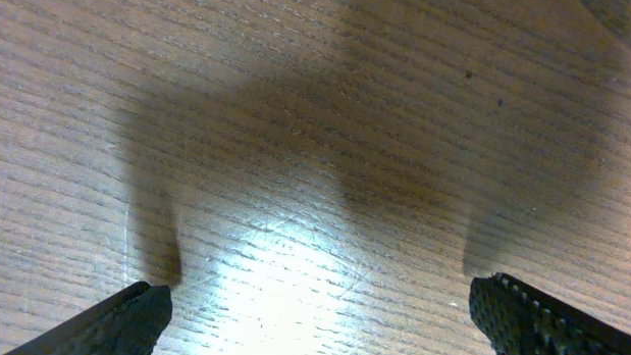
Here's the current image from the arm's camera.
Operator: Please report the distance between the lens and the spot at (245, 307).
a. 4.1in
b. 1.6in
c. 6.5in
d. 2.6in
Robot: a. 4.1in
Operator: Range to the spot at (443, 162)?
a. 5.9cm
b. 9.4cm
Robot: b. 9.4cm
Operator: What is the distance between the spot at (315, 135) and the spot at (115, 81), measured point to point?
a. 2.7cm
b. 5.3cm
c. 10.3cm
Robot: b. 5.3cm
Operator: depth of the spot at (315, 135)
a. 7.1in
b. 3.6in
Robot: b. 3.6in
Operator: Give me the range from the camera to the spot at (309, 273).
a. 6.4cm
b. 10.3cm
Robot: b. 10.3cm
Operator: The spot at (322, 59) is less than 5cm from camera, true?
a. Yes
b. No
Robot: b. No
